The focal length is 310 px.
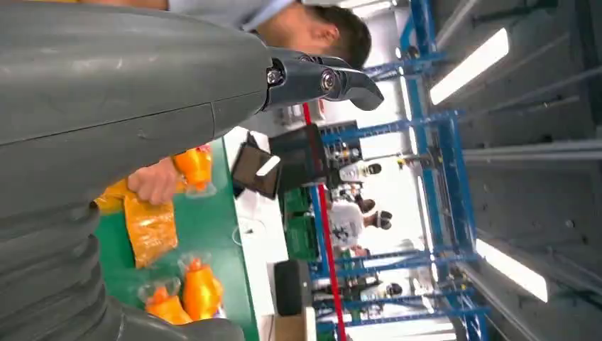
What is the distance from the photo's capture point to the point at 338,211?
265.0cm

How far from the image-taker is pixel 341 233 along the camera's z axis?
2.65 m

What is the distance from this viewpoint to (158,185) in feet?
1.61
